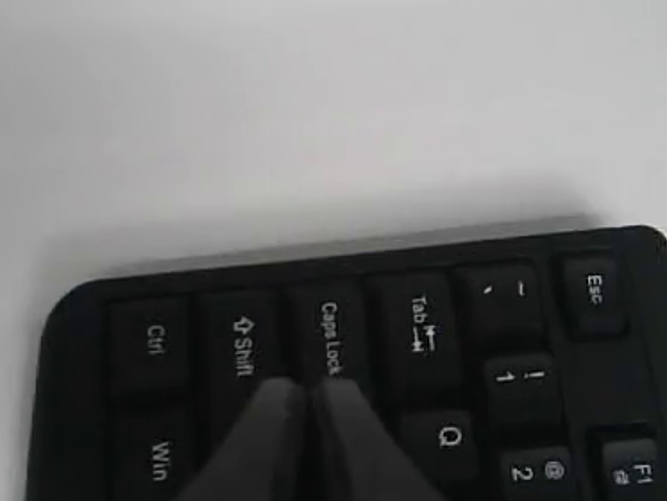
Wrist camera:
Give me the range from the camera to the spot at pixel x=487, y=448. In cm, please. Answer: 18.0 cm
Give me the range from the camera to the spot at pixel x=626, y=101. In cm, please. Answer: 22.8 cm
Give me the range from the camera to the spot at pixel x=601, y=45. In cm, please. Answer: 23.2 cm
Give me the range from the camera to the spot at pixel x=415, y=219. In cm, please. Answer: 21.6 cm
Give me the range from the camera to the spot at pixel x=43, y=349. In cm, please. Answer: 19.1 cm
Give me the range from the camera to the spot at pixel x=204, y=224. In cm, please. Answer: 21.2 cm
